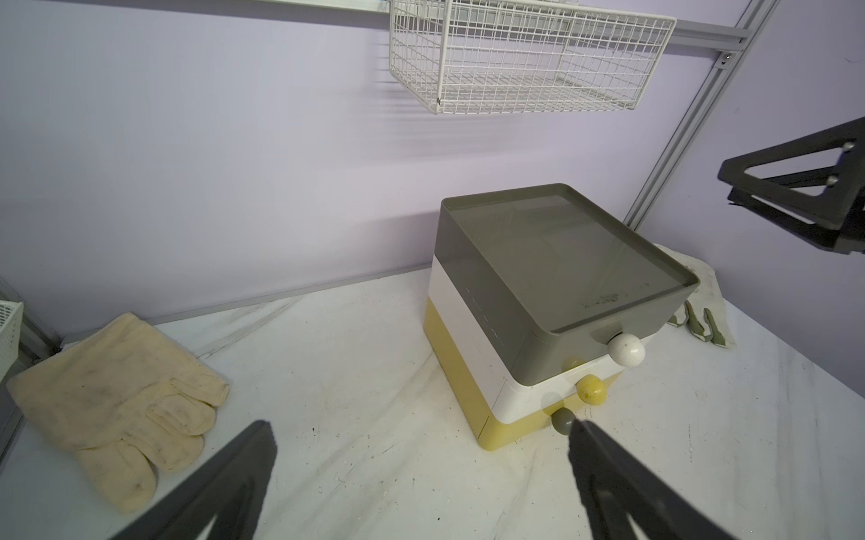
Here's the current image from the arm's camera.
Question: How wide does the hand have to open to take the white knob (inches)?
Answer: about 1.1 in

Question: the depth at the white knob (inches)?
Answer: about 10.7 in

